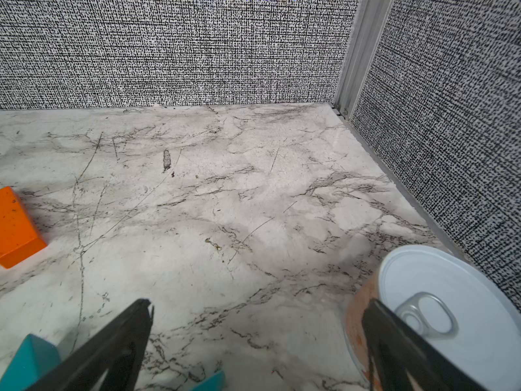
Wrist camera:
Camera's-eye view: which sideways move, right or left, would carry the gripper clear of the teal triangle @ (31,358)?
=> right
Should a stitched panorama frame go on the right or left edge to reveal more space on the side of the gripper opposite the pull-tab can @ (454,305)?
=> left
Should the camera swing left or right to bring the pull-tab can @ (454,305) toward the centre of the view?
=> right
